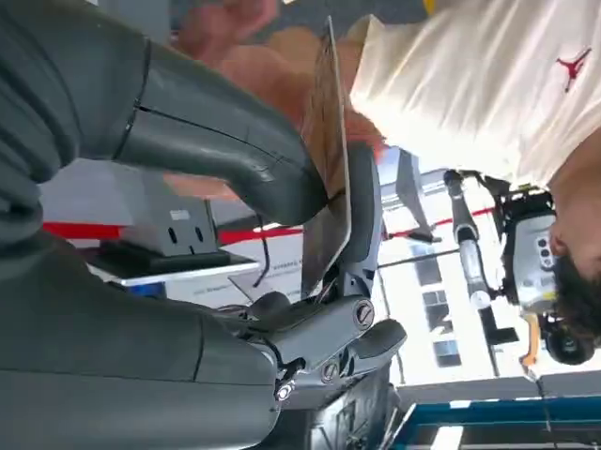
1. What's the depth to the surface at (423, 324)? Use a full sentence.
Measured from the camera, the surface at (423, 324) is 216.5 inches away.
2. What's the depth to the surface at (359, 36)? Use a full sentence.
Measured from the camera, the surface at (359, 36) is 23.9 inches away.
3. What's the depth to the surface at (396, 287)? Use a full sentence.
Measured from the camera, the surface at (396, 287) is 223.6 inches away.
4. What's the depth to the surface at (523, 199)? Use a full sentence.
Measured from the camera, the surface at (523, 199) is 68.1 inches away.
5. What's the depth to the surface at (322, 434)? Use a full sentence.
Measured from the camera, the surface at (322, 434) is 99.4 inches away.
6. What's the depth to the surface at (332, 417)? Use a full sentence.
Measured from the camera, the surface at (332, 417) is 103.4 inches away.
